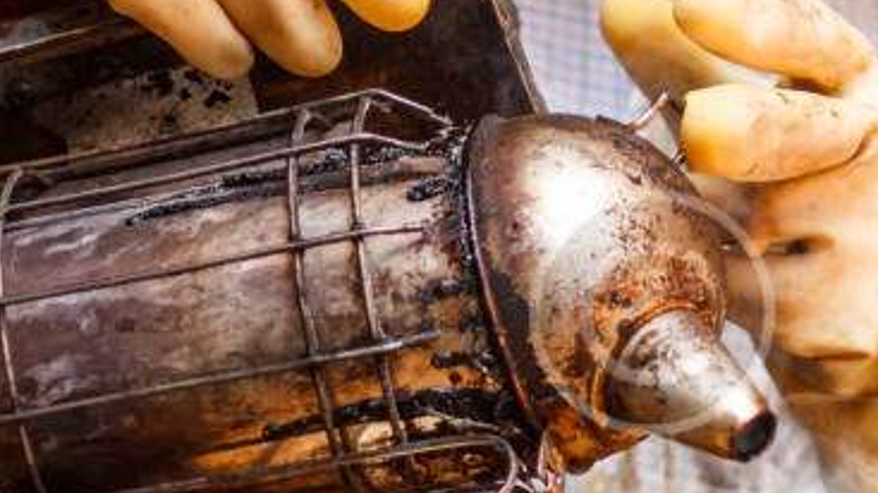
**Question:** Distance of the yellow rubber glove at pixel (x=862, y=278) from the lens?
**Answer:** 78.9 centimeters

